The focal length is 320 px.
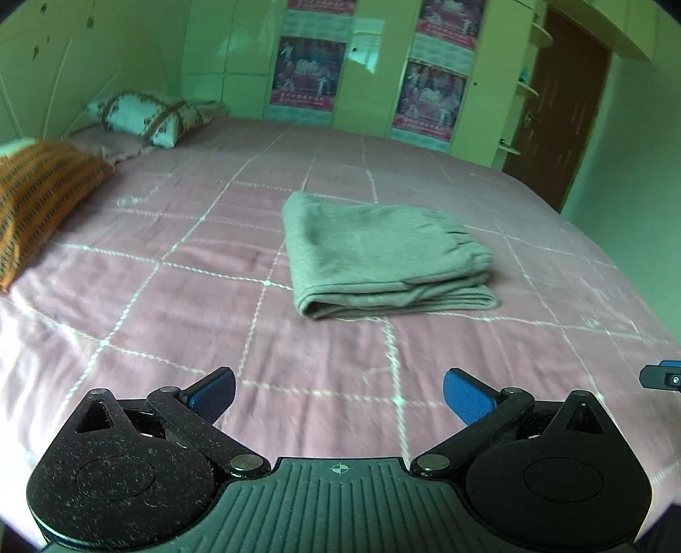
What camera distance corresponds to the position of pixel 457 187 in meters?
0.94

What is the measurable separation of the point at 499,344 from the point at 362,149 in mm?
922

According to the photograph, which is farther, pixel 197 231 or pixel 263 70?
pixel 263 70

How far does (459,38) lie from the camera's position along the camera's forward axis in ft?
4.31

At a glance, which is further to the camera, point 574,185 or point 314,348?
point 574,185

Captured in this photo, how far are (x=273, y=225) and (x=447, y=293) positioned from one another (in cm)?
30.7

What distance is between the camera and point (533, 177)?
7.695 feet

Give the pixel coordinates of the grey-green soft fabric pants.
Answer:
(383, 255)

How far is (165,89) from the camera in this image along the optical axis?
1.30m

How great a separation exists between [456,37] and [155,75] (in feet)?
5.56

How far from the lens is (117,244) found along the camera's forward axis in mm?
411

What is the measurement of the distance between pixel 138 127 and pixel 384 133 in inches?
57.29

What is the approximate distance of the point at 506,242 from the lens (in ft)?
2.21

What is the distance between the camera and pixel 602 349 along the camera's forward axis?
0.42 meters

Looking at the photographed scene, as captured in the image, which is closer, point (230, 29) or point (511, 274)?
point (511, 274)

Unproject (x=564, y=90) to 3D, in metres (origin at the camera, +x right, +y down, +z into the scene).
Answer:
(1.971, -1.745, 1.777)

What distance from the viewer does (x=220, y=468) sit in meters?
0.06

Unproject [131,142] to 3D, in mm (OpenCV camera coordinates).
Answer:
(-585, -428, 691)
